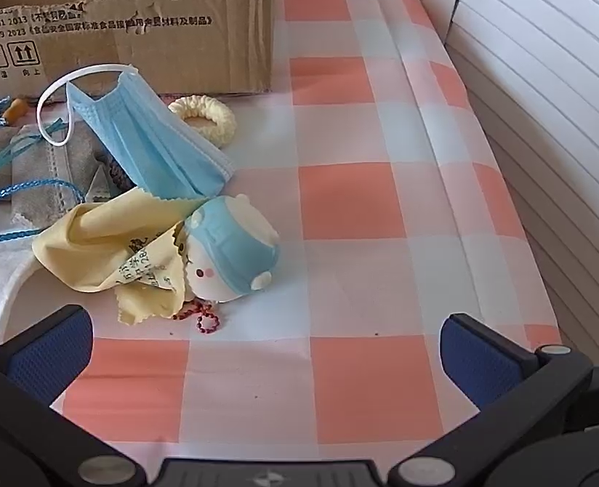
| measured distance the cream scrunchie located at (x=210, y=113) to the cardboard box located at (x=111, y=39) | 79 millimeters |
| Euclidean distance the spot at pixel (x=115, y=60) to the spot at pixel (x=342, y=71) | 160 millimeters |
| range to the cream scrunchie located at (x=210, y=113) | 334 millimeters |
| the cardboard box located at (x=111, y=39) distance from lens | 305 millimeters |
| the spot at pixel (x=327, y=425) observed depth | 226 millimeters |
